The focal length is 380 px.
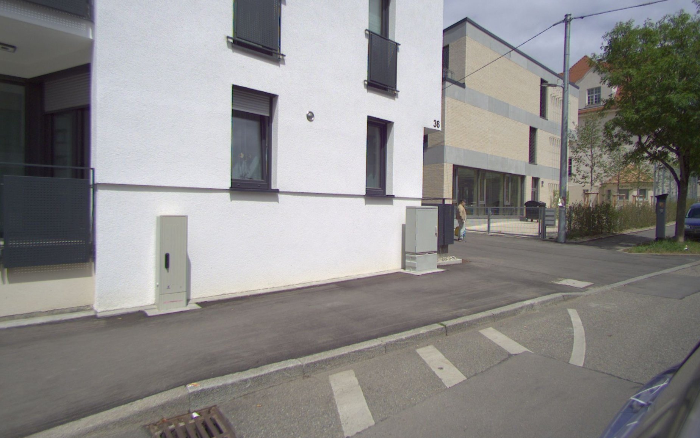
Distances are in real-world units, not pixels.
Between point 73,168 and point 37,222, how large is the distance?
4.68 feet

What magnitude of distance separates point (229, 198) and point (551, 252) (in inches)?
413

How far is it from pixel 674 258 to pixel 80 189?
1440 cm

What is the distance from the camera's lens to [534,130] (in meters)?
28.3

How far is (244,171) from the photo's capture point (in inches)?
249

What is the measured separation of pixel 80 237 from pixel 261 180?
8.98ft

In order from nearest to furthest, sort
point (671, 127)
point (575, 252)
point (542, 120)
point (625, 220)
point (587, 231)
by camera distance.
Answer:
point (575, 252) → point (671, 127) → point (587, 231) → point (625, 220) → point (542, 120)

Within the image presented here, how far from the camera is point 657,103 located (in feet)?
39.5

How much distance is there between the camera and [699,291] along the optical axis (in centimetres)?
711

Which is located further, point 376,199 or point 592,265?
point 592,265

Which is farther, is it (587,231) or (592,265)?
(587,231)

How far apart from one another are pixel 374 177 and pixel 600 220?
47.4 feet

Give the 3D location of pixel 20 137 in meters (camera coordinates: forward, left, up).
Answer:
(5.89, 5.30, 1.25)

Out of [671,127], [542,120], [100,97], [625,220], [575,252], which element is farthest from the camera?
[542,120]

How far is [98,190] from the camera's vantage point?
469 centimetres

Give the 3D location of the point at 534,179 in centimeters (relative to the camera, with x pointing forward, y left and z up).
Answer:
(2813, -1366, 283)

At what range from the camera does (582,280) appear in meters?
7.94

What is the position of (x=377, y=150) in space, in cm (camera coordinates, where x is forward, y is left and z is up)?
(844, -61, 148)

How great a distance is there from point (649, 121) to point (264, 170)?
13.2 metres

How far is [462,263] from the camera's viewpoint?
948cm

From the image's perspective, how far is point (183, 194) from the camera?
534cm

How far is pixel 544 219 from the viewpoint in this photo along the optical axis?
53.7 feet

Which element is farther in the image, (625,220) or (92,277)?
(625,220)
